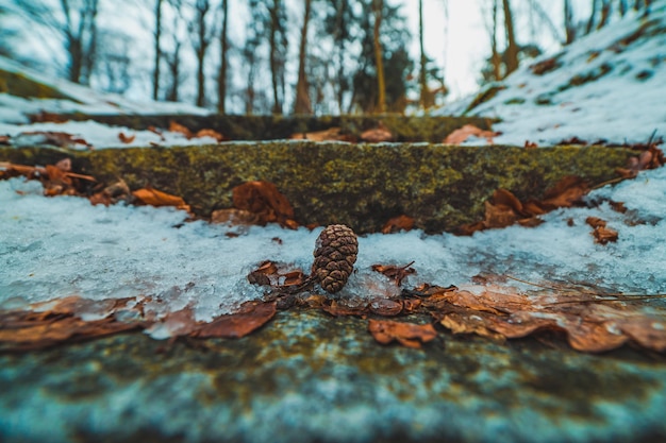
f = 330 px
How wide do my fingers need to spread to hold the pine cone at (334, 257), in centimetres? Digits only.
4.1

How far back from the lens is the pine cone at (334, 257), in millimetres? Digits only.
320

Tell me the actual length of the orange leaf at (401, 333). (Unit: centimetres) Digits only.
4.9

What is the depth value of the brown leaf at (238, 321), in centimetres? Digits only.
24.8

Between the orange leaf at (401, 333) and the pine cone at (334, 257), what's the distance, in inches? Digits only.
4.1

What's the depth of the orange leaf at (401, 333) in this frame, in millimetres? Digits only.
238

